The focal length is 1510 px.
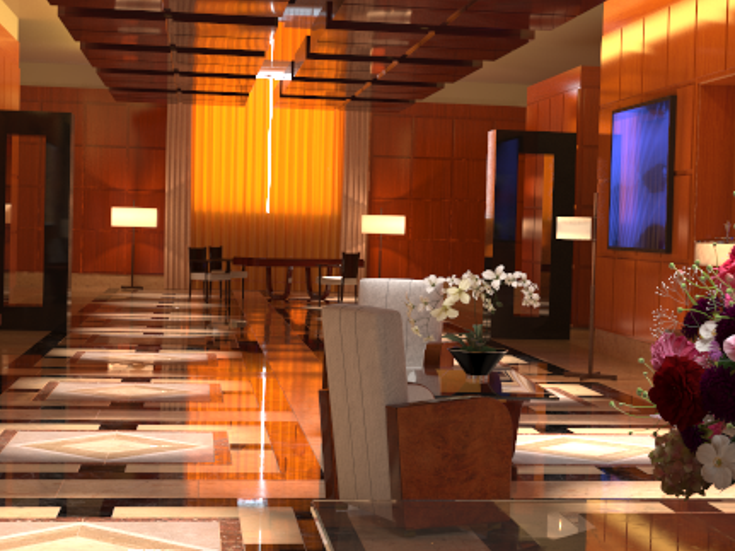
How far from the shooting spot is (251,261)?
78.5ft

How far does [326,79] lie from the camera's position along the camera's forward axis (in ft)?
69.3

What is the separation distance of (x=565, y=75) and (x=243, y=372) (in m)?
9.29

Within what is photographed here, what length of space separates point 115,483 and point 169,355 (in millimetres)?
7191

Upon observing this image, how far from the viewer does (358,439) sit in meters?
6.48

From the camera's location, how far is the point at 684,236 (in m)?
13.4

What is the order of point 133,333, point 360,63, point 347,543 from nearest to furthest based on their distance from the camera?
point 347,543 → point 133,333 → point 360,63

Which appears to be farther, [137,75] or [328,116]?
[328,116]

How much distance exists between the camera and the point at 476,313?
924 inches

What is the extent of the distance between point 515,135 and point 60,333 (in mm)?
5756

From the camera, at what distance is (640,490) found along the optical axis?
7.64 m

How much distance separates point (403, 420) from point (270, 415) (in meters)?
4.24

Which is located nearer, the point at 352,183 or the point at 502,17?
the point at 502,17

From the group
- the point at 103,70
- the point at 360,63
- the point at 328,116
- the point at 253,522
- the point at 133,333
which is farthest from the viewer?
the point at 328,116

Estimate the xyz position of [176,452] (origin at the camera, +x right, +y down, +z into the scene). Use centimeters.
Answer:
(-107, 100, 855)

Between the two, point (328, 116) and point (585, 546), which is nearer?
point (585, 546)

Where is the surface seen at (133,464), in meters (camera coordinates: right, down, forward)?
(-1.24, 1.01, 8.09)

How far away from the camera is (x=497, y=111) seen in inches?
1168

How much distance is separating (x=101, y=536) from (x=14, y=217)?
16367 millimetres

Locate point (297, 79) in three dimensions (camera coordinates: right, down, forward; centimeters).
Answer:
(-97, -272, 2108)

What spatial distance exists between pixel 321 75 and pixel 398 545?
17802 millimetres

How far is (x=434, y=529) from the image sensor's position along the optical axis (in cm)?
281

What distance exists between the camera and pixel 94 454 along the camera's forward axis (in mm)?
8419
